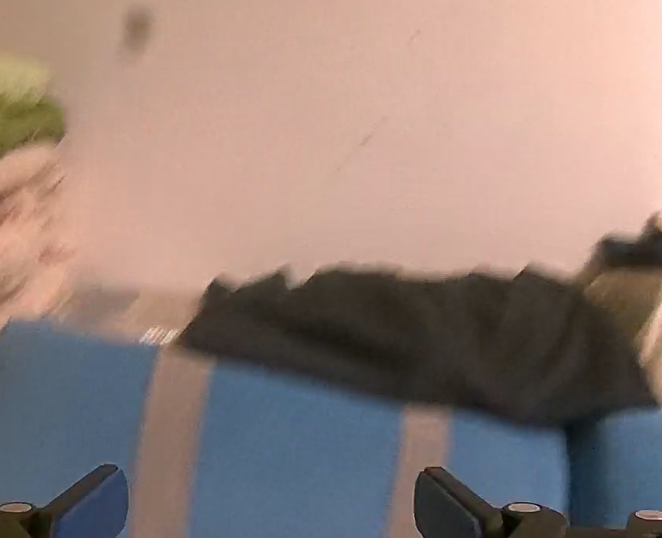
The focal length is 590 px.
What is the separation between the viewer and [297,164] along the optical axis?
0.74 meters

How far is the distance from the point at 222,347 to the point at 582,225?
1.742 feet

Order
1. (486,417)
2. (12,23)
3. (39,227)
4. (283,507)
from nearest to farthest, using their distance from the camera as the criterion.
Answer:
(283,507)
(486,417)
(39,227)
(12,23)

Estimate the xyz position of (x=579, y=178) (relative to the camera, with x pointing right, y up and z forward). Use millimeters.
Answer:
(342, 132, 746)

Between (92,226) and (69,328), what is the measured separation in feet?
1.07

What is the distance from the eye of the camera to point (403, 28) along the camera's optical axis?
0.73 meters

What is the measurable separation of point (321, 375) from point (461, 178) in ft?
1.27

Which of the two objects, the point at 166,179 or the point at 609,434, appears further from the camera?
the point at 166,179

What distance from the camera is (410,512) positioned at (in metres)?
0.43

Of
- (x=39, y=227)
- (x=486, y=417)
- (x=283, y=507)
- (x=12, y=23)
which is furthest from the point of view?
(x=12, y=23)

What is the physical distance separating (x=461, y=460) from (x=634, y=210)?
500 millimetres

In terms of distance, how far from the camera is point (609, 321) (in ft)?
1.91

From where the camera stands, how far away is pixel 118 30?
2.373 ft

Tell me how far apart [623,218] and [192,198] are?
1.945ft

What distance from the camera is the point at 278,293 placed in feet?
1.98

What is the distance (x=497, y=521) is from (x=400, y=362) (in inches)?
15.85

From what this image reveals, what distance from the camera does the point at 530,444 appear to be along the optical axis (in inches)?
19.25

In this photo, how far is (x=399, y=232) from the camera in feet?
2.46

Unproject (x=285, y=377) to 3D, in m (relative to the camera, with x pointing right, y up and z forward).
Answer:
(-0.037, -0.087, 0.465)

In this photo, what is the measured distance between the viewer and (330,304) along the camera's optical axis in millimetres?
570

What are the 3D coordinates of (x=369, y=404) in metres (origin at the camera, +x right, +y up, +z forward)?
(0.032, -0.108, 0.461)

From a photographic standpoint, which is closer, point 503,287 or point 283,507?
point 283,507

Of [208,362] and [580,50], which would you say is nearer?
[208,362]
